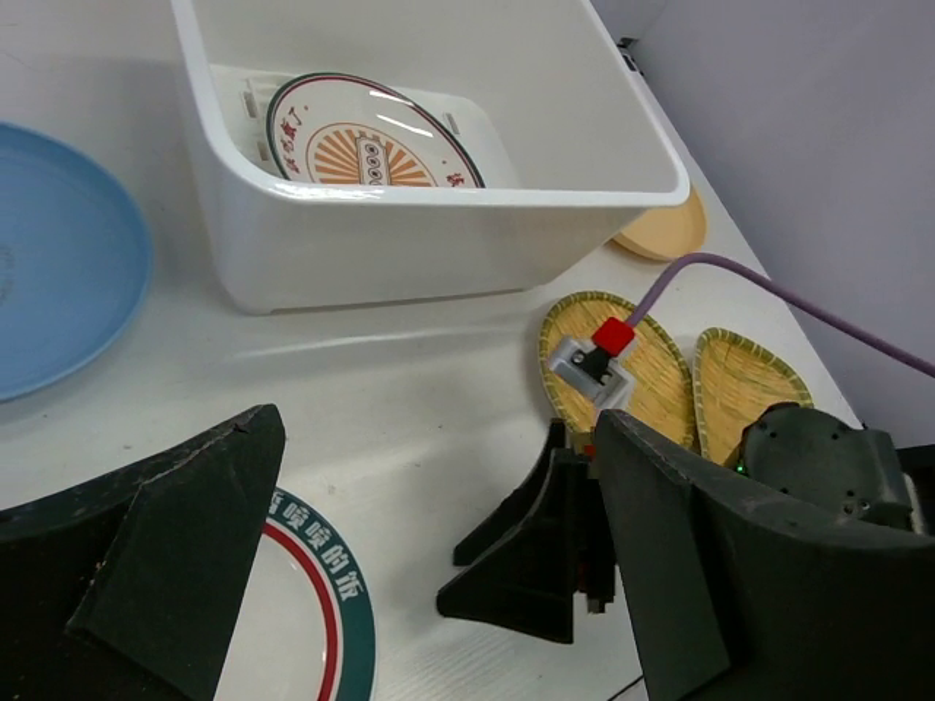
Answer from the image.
**Question:** whats the distance gripper tips -> the green-red plate located at (314, 614)
Round it. Reply in plain English.
**Answer:** The separation between the fingertips and the green-red plate located at (314, 614) measures 0.25 meters.

**Question:** In image terms, is the blue plate located at (59, 263) left of the end effector? (yes/no)
**Answer:** Yes

**Question:** What is the current distance between the fingertips and the orange-centre plate located at (365, 139)? Round it. Reply in plain English.
**Answer:** The orange-centre plate located at (365, 139) lies roughly 0.40 meters from the fingertips.

**Question:** Is the bin located at (439, 219) positioned less than 0.47 meters from the arm's fingertips? (yes/no)
**Answer:** Yes

**Question:** how much further does the gripper need to advance to be level with the blue plate located at (59, 263)
Round it. Reply in plain English.
**Answer:** Looking down the gripper's axis, the fingertips are behind the blue plate located at (59, 263) by 0.19 meters.

